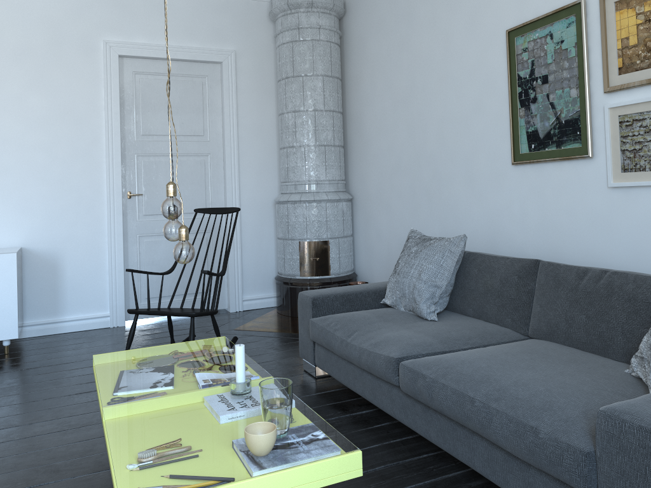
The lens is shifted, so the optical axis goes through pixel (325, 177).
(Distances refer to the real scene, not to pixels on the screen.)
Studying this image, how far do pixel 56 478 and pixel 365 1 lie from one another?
4.14m

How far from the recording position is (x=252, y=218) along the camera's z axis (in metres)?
5.36

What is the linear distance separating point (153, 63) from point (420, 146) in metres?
2.56

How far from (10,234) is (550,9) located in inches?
168

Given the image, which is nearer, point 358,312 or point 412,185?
point 358,312

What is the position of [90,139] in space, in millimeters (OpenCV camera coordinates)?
(-2008, -323, 4785)

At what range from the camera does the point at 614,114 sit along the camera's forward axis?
2.73 m

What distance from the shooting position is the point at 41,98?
183 inches

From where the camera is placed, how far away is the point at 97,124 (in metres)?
4.81

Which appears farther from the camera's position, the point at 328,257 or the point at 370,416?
the point at 328,257

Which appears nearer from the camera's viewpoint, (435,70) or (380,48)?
(435,70)

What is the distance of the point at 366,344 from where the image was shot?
2.70m

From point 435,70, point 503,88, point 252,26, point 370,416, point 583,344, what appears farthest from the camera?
point 252,26

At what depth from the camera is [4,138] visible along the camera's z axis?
4.51 meters

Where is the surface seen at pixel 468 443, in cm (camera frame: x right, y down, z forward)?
(51, 96, 201)

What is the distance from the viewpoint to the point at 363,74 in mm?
5009

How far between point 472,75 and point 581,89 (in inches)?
34.8

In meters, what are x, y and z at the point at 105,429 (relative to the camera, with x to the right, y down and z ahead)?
(-0.70, 0.81, 1.79)

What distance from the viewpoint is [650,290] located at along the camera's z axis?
2.18 m

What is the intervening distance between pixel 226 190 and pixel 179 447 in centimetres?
562

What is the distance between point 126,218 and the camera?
4930mm

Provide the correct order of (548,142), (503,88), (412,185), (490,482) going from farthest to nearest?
(412,185) > (503,88) > (548,142) > (490,482)

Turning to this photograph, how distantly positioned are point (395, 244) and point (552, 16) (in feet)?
7.23
